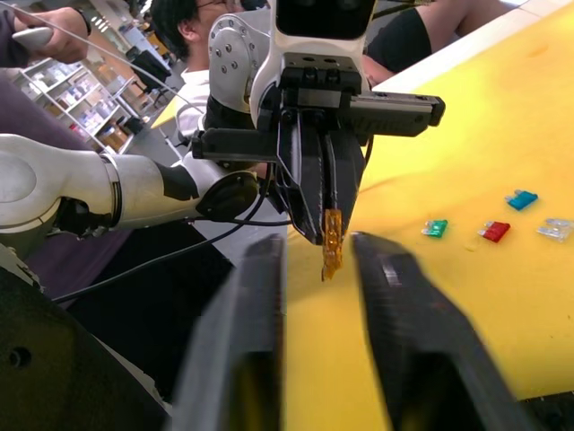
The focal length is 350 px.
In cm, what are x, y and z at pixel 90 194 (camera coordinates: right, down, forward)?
(-15.0, -1.7, 26.9)

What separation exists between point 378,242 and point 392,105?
107 mm

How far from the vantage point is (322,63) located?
0.161 m

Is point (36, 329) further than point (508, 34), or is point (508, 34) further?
point (508, 34)

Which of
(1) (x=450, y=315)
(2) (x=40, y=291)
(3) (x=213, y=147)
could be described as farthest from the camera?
(2) (x=40, y=291)

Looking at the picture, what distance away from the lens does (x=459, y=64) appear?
519 millimetres

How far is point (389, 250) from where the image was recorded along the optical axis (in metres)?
0.081

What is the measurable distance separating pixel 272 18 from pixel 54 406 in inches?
9.51

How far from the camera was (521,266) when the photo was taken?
0.814 feet

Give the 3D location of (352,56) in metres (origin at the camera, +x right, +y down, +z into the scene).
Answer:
(0.034, -0.080, 0.173)

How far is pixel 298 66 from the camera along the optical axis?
0.155 metres

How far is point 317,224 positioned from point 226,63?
19.5 centimetres

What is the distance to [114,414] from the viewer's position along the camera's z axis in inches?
9.14

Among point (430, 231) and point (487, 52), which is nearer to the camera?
point (430, 231)

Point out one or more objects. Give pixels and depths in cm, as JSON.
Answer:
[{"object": "orange fuse", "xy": [333, 242], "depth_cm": 11.3}]

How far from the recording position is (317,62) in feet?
0.529

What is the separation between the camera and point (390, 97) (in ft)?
0.560

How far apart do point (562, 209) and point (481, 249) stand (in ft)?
0.214
